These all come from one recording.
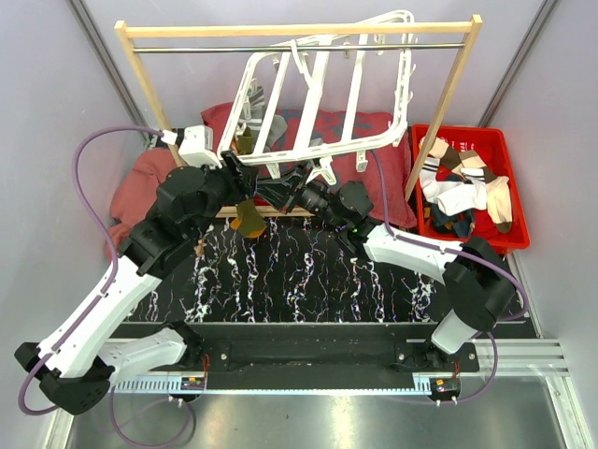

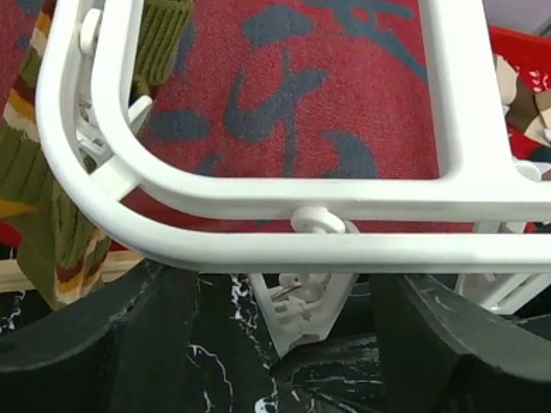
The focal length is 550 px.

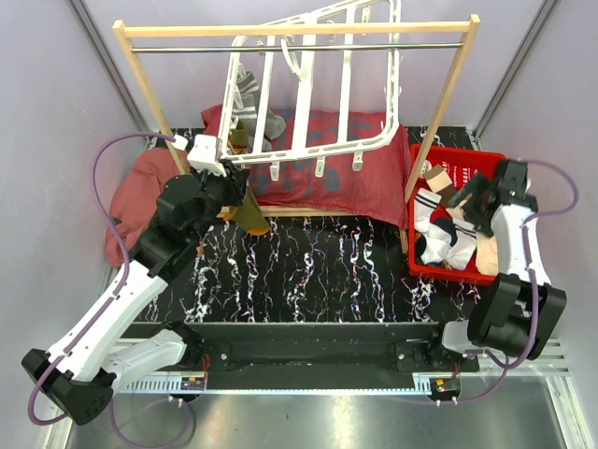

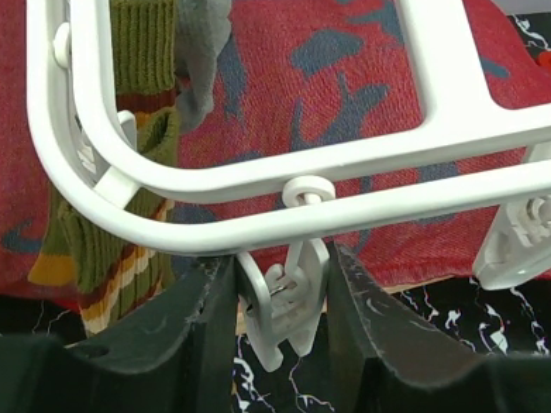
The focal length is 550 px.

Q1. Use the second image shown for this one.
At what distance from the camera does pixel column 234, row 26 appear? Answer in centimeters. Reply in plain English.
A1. Pixel column 234, row 26 appears at a camera distance of 45.6 centimeters.

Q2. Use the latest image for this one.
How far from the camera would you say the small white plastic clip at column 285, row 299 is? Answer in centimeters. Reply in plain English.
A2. The small white plastic clip at column 285, row 299 sits 14.0 centimeters from the camera.

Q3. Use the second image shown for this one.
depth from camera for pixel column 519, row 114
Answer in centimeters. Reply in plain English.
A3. The camera depth at pixel column 519, row 114 is 79.0 centimeters.

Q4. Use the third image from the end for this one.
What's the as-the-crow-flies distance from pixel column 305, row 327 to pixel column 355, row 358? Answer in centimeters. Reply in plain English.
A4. A straight line from pixel column 305, row 327 to pixel column 355, row 358 would be 1.7 centimeters long.

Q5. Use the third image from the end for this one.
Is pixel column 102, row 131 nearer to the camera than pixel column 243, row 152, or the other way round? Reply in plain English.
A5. In the comparison between pixel column 243, row 152 and pixel column 102, row 131, the closer to the camera is pixel column 102, row 131.

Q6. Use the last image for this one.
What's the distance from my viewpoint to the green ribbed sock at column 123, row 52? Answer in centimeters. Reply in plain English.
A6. The picture puts the green ribbed sock at column 123, row 52 at a depth of 21.1 centimeters.

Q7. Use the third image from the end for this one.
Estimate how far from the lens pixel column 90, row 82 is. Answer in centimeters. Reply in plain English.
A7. The distance from the camera to pixel column 90, row 82 is 11.5 centimeters.

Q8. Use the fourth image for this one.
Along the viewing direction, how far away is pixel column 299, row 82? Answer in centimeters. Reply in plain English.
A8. The range from the camera to pixel column 299, row 82 is 43.7 centimeters.

